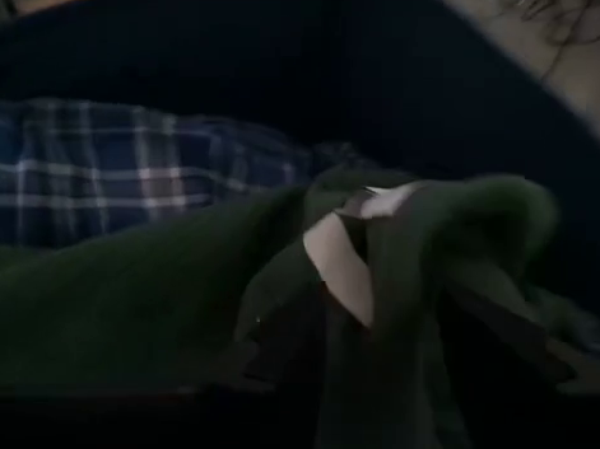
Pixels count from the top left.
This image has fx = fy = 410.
the blue plaid garment at column 87, row 162 z-depth: 23.9 centimetres
camera-to-point column 256, row 369 distance: 6.2 centimetres
point column 269, row 146 distance from viewpoint: 28.6 centimetres
sensor-to-point column 37, row 59 distance: 26.0 centimetres
range offset point column 584, row 127 behind point column 302, row 365: 11.9 centimetres
point column 164, row 126 distance to camera: 25.6 centimetres
point column 325, row 275 depth (from camera): 11.1 centimetres
